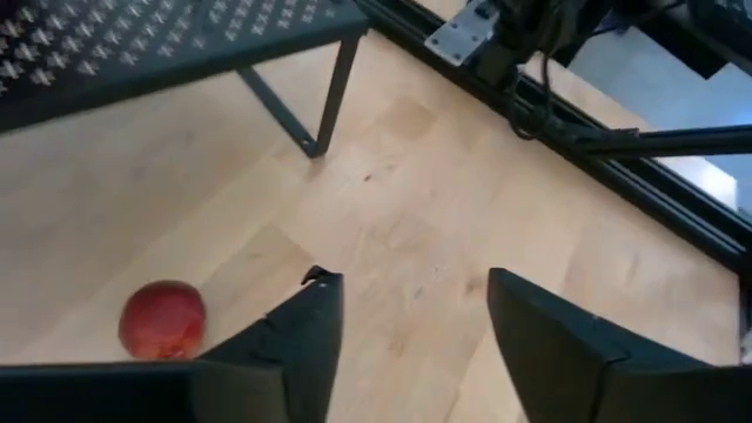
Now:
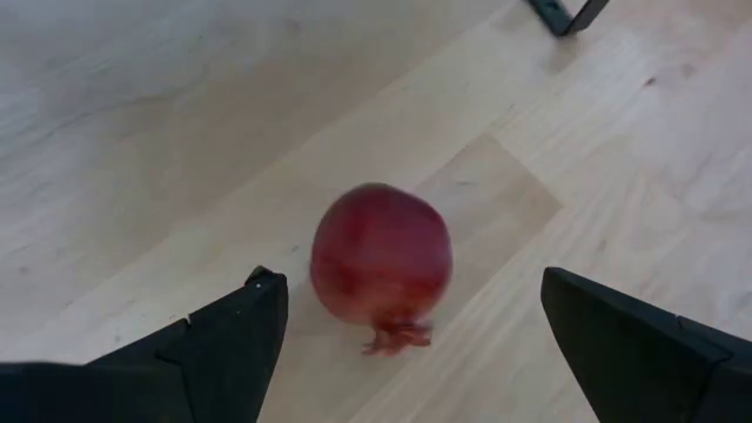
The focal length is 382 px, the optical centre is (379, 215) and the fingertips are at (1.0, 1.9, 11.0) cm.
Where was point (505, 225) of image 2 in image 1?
[283, 275]
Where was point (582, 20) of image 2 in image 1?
[321, 146]
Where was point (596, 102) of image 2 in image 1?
[335, 195]
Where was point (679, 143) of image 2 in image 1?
[384, 212]
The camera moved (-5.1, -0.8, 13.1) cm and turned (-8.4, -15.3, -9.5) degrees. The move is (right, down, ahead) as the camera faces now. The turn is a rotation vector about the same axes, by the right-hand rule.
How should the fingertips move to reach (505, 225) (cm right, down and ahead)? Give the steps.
Same point in image 1: (283, 275)
Lens distortion: small
With the camera's turn undone = (283, 275) rotated by (8.4, 15.3, 9.5) degrees = (383, 210)
Shift in x = 383 − 505 = -122 px
Pixels from centre = 383 − 379 = 4 px
Depth = (focal length × move right − pixels from centre × move ahead) ÷ shift = (382 × (-5.1) − 4 × 13.1) ÷ (-122) = (-1948.2 − 52.4) ÷ (-122) = -2000.6 ÷ (-122) = 16.4 cm
Right of the camera = (x − centre x) × depth ÷ focal length = (505 − 379) × 16.4 ÷ 382 = 5.4 cm
Down from the camera = (y − centre y) × depth ÷ focal length = (225 − 215) × 16.4 ÷ 382 = 0.4 cm
Offset = (right, down, depth) − fingertips = (5.4, 0.4, 16.4) − (1.0, 1.9, 11.0) = (4.4, -1.5, 5.4) cm
Between the fingers? no
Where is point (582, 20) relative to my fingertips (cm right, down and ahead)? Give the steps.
Same point in image 1: (321, 146)
Lens distortion: small
With the camera's turn undone = (321, 146) rotated by (8.4, 15.3, 9.5) degrees = (441, 86)
Shift in x = 441 − 582 = -141 px
Pixels from centre = 441 − 379 = 62 px
Depth = (focal length × move right − pixels from centre × move ahead) ÷ shift = (382 × (-5.1) − 62 × 13.1) ÷ (-141) = (-1948.2 − 812.2) ÷ (-141) = -2760.4 ÷ (-141) = 19.6 cm
Right of the camera ≈ 10.6 cm
Down from the camera ≈ -10.1 cm
Offset = (right, down, depth) − fingertips = (10.6, -10.1, 19.6) − (1.0, 1.9, 11.0) = (9.6, -12.0, 8.6) cm
Between the fingers? no
